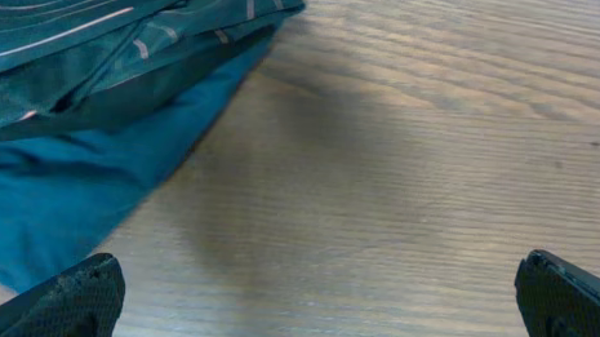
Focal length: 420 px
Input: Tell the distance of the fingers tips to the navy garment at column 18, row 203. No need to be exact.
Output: 7 in
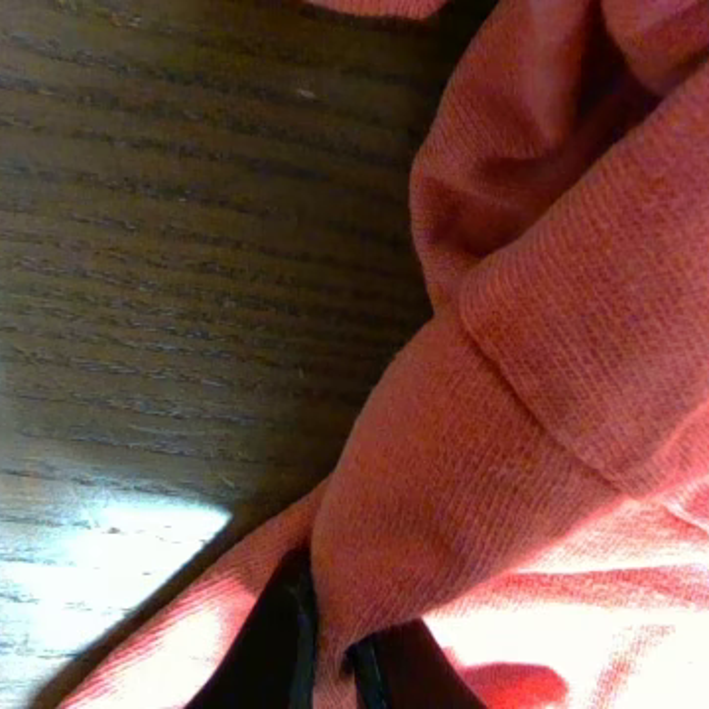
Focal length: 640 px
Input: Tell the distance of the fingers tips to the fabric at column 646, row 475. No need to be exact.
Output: 2 in
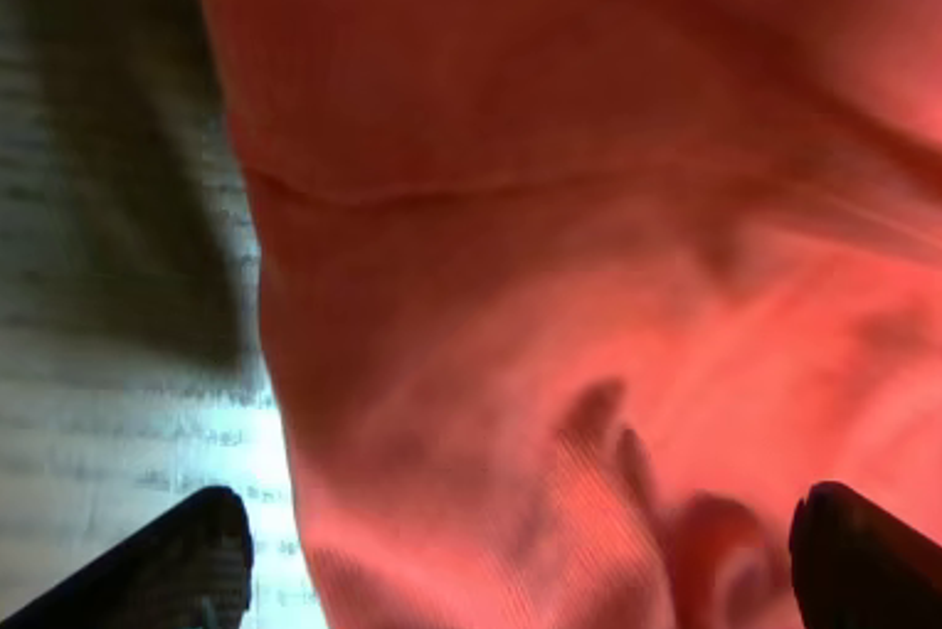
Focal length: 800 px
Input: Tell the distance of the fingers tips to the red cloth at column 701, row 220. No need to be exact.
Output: 2 in
